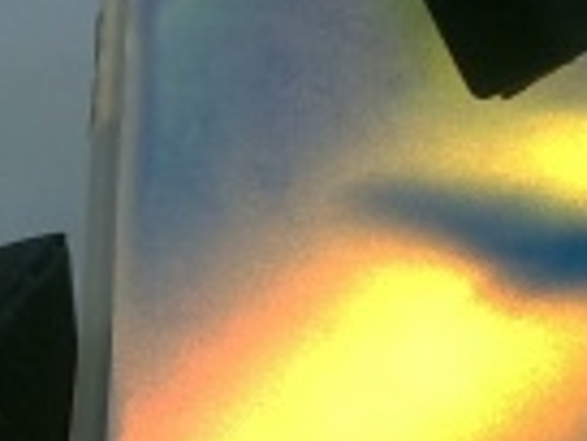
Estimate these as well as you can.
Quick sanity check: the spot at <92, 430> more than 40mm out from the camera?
Yes
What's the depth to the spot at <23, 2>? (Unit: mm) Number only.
345
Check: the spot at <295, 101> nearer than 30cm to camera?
Yes
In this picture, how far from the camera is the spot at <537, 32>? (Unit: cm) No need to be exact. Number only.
11
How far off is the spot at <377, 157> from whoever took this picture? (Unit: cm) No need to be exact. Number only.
11
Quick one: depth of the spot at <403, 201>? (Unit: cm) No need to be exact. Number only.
11
